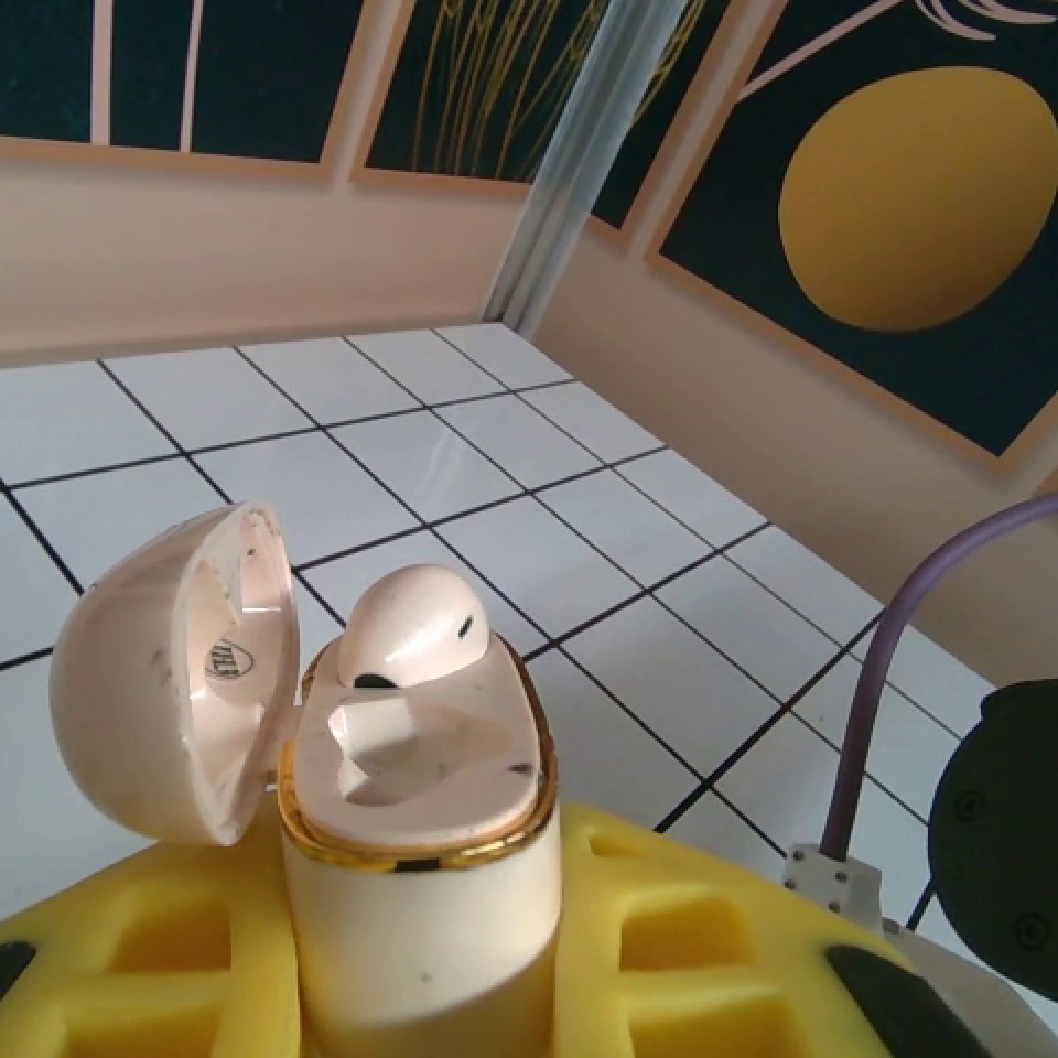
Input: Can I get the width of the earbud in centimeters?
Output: 1.6 centimeters
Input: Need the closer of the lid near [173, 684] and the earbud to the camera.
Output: The lid
